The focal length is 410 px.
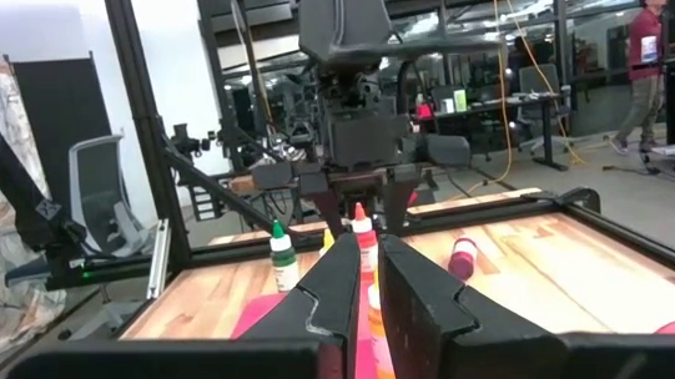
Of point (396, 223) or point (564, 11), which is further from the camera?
point (564, 11)

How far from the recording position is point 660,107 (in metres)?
3.967

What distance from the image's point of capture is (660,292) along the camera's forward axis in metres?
0.453

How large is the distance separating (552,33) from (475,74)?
1.019 meters

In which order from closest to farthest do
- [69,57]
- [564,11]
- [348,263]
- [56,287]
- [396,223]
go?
[348,263] < [396,223] < [56,287] < [69,57] < [564,11]

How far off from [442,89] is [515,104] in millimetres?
811

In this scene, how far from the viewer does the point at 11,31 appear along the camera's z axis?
3064 mm

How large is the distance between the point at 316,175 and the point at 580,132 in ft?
17.968

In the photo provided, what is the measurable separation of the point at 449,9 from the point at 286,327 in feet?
17.559

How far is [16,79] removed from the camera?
2.817 meters

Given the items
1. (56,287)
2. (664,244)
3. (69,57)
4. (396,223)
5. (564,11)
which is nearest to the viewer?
(396,223)

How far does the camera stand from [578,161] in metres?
4.585

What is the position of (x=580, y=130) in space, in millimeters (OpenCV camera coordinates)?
(2949, -718, 4892)

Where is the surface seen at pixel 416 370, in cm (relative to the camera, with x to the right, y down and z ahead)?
(1.5, 3.5, 7.7)

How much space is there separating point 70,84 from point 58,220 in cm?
283.0

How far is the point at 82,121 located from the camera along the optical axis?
10.085 feet

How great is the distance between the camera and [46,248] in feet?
2.587

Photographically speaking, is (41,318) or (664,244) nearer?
(664,244)

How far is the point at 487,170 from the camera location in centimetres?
471.6

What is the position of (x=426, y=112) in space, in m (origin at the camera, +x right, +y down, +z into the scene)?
(1.008, -0.873, 4.620)

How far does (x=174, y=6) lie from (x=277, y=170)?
3.809 metres

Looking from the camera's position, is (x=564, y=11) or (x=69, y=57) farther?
(x=564, y=11)

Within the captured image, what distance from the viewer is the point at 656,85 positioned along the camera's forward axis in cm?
382.5
